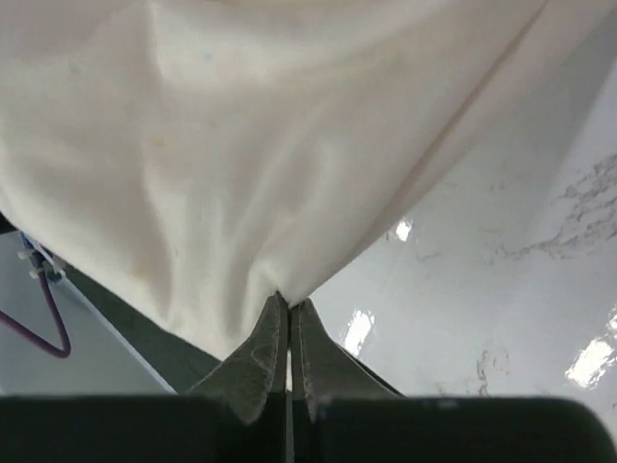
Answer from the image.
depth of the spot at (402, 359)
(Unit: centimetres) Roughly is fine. 25 centimetres
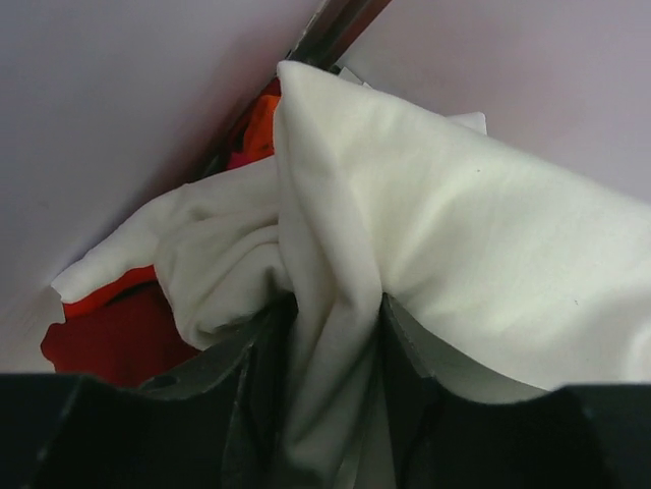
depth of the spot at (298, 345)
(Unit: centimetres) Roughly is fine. 12 centimetres
